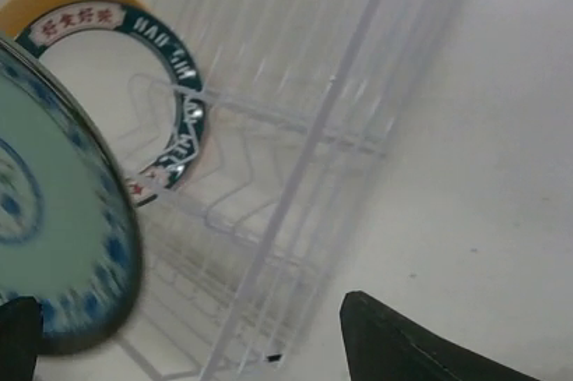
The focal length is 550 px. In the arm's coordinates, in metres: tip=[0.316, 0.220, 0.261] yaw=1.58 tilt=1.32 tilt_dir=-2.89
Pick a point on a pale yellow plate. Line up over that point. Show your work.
Pale yellow plate: pixel (37, 0)
Spot straight below the gripper: (490, 369)
Gap right in the picture ≈ -0.221 m
Gap up in the picture ≈ 0.282 m
Picture right, in the arm's axes = (cos(yaw), sin(yaw)) = (cos(1.58), sin(1.58)) = (-0.009, 1.000)
Picture up, in the arm's axes = (-sin(yaw), cos(yaw)) = (-1.000, -0.009)
Move = gap right × picture right + gap up × picture up = -0.221 × (-0.009, 1.000) + 0.282 × (-1.000, -0.009) = (-0.280, -0.224) m
Goal = tip + move = (0.316, 0.220) + (-0.280, -0.224) = (0.036, -0.004) m
Length of the move = √((-0.280)² + (-0.224)²) = 0.359 m
Lined up before the move (within 0.02 m)? 0.359 ≥ 0.02, so no
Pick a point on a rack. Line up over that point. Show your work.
Rack: pixel (310, 4)
Spot straight below the gripper: (490, 369)
Gap right in the picture ≈ -0.084 m
Gap up in the picture ≈ 0.301 m
Picture right, in the arm's axes = (cos(yaw), sin(yaw)) = (cos(1.58), sin(1.58)) = (-0.009, 1.000)
Picture up, in the arm's axes = (-sin(yaw), cos(yaw)) = (-1.000, -0.009)
Move = gap right × picture right + gap up × picture up = -0.084 × (-0.009, 1.000) + 0.301 × (-1.000, -0.009) = (-0.300, -0.087) m
Goal = tip + move = (0.316, 0.220) + (-0.300, -0.087) = (0.016, 0.133) m
Length of the move = √((-0.300)² + (-0.087)²) = 0.312 m
Lined up before the move (within 0.02 m)? 0.312 ≥ 0.02, so no
